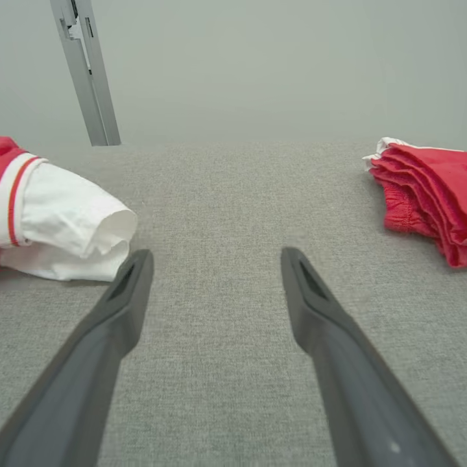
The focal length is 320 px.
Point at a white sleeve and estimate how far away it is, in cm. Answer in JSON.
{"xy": [76, 222], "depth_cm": 20.0}
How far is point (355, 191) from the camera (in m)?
0.303
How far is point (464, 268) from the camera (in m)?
0.222
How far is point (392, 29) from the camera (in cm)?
64.5
